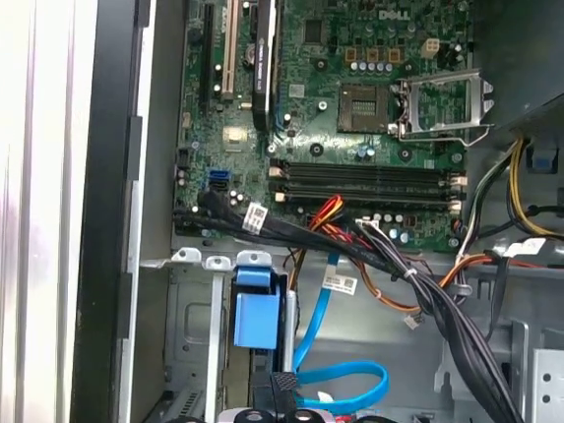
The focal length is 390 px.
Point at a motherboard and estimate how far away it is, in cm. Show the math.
Pixel: (318, 98)
Edge pixels: (182, 103), (478, 128)
Apparent size = √((478 − 182)² + (128 − 103)²) = 297 px
Real size ≈ 24.5 cm
Depth = focal length × real size ÷ apparent size = 390 × 24.5 ÷ 297 = 32.2 cm
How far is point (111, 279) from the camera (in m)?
0.183
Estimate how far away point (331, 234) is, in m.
0.285
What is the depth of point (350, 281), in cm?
28.9
